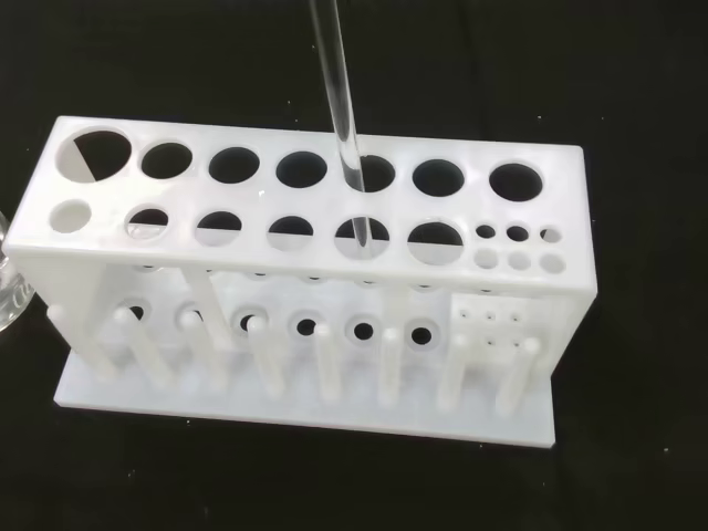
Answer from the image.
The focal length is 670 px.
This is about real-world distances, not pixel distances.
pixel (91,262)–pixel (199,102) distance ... 19 cm
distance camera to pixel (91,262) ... 26 cm
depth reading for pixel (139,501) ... 29 cm
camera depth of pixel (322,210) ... 27 cm
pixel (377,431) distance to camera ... 31 cm
